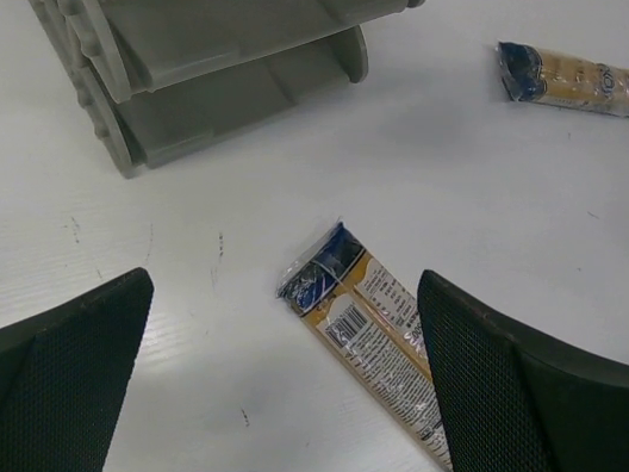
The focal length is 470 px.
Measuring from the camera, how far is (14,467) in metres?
0.079

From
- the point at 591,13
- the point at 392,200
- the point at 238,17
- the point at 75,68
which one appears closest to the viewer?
the point at 238,17

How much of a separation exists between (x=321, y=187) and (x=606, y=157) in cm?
37.8

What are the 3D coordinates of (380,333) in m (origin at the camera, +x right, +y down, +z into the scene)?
(0.052, 0.077, 0.376)

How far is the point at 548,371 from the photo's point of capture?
73 mm

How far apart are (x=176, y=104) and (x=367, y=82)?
0.640 ft

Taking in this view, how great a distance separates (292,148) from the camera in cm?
42.0

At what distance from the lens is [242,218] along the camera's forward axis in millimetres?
385

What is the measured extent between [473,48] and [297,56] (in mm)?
229

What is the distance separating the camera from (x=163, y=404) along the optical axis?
32.7 centimetres

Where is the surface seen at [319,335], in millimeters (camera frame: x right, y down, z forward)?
(4, 78, 369)

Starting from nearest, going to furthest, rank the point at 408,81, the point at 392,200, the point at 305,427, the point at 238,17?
the point at 238,17, the point at 305,427, the point at 392,200, the point at 408,81

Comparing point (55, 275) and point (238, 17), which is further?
point (55, 275)

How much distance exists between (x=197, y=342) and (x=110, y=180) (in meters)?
0.142

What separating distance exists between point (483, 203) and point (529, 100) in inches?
5.79

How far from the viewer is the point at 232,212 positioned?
38.4 centimetres

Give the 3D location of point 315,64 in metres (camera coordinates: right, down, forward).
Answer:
(0.000, -0.162, 0.439)

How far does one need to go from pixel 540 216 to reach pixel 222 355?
1.182 ft

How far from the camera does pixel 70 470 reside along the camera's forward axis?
9.8cm

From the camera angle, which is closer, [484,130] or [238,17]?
[238,17]

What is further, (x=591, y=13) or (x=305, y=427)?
(x=591, y=13)

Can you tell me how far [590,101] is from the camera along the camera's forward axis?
55.0 centimetres

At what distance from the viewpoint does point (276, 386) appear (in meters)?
0.358
